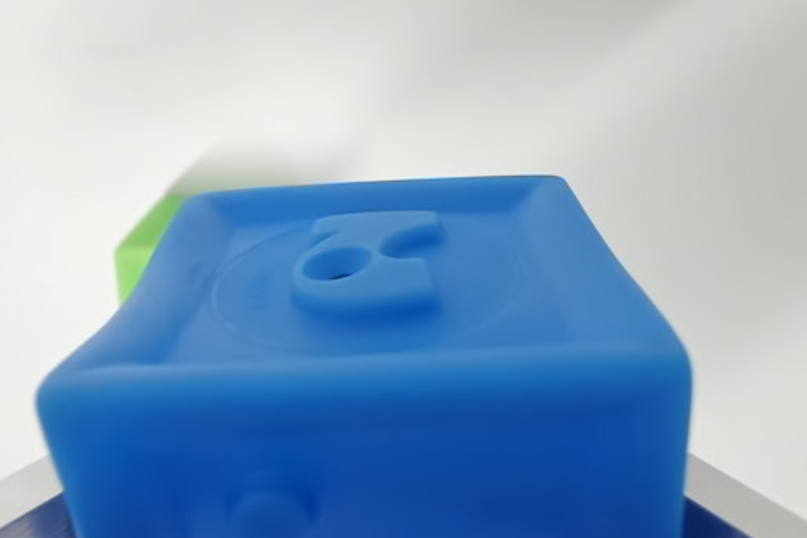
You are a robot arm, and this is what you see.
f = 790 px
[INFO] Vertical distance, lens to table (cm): 27.9
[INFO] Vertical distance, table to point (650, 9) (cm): 0.0
